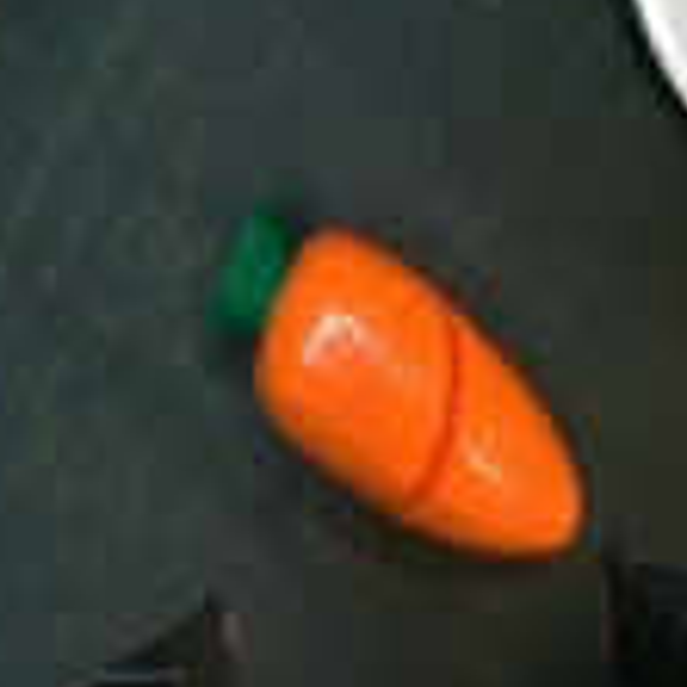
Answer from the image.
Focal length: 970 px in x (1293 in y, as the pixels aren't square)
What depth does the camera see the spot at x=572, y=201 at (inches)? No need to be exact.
Estimated at 8 in.
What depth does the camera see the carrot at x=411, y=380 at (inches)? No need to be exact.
Estimated at 7 in.
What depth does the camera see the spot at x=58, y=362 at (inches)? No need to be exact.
Estimated at 8 in.
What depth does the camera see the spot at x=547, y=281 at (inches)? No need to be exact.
Estimated at 8 in.
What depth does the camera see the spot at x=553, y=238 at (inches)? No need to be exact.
Estimated at 8 in.
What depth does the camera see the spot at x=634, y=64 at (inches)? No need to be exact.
Estimated at 8 in.
